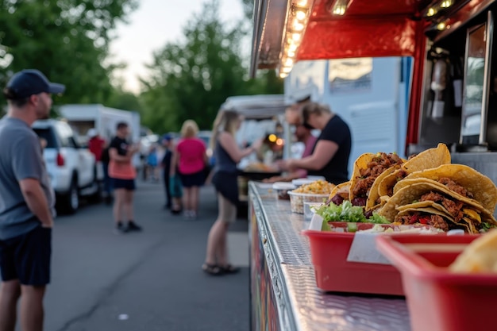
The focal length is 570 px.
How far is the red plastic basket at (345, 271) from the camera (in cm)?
142.8
